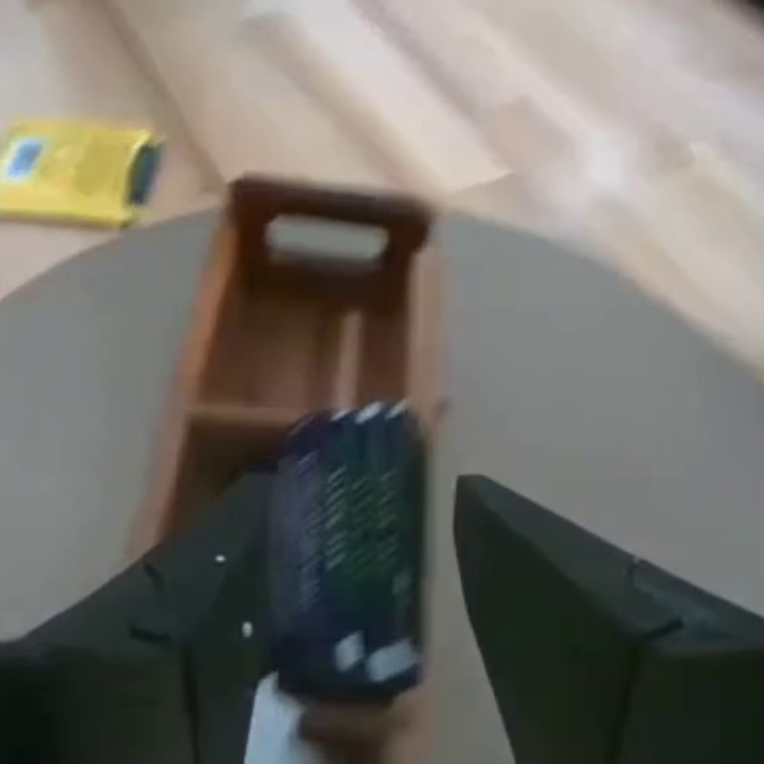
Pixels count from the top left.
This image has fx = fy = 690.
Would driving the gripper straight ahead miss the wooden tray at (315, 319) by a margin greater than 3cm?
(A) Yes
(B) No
B
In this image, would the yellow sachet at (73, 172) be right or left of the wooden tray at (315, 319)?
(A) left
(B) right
A
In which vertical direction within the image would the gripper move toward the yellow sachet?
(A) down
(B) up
B
